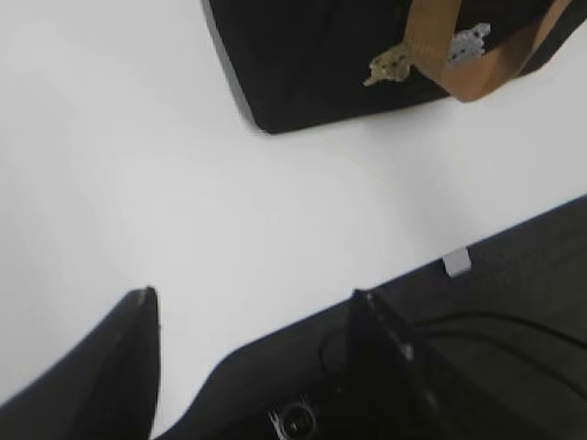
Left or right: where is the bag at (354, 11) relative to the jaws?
right
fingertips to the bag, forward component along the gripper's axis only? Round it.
20 centimeters
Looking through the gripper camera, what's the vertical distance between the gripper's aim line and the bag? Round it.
5 centimeters up
